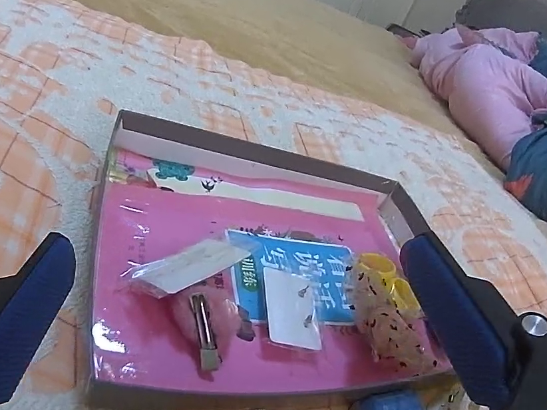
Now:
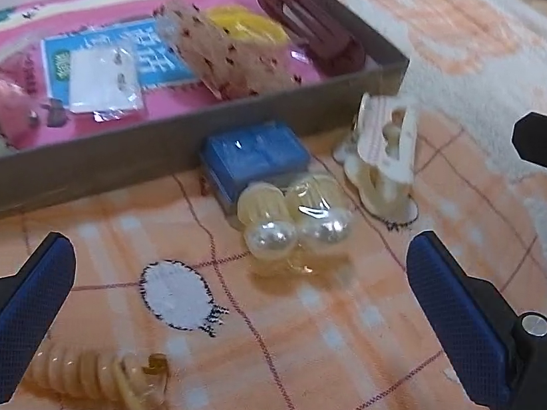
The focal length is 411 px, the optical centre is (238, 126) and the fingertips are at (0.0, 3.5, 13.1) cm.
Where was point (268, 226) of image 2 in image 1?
out of view
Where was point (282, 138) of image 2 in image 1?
[414, 405]
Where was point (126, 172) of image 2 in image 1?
[302, 404]
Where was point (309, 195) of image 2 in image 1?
out of view
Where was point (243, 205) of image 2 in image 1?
out of view
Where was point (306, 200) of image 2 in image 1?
out of view
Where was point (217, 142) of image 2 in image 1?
[378, 403]
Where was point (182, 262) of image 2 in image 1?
out of view
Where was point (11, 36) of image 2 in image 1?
[195, 210]
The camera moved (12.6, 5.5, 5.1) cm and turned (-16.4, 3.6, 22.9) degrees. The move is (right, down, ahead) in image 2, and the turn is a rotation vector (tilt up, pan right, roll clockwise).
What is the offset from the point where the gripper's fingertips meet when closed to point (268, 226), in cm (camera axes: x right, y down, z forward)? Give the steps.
Match in image 1: out of view, so can't triangulate
Depth by eye ~ 14.7 cm
Right of the camera = (x - centre x) * depth / focal length = (268 - 238) * 14.7 / 411 = 1.1 cm
Down from the camera = (y - centre y) * depth / focal length = (226 - 126) * 14.7 / 411 = 3.6 cm
From the fingertips = (right, down, depth) - fingertips = (1.1, 3.6, 14.7) - (0.0, 3.5, 13.1) = (1.1, 0.1, 1.6) cm
Is that point where the fingertips would close? no
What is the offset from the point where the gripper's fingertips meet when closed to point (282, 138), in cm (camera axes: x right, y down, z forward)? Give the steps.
Match in image 1: (414, 405)
Lens distortion: too large to triangulate
Depth by eye ~ 18.8 cm
Right of the camera = (x - centre x) * depth / focal length = (282 - 238) * 18.8 / 411 = 2.0 cm
Down from the camera = (y - centre y) * depth / focal length = (138 - 126) * 18.8 / 411 = 0.5 cm
From the fingertips = (right, down, depth) - fingertips = (2.0, 0.5, 18.8) - (0.0, 3.5, 13.1) = (2.0, -3.0, 5.7) cm
Is that point where the fingertips would close? no
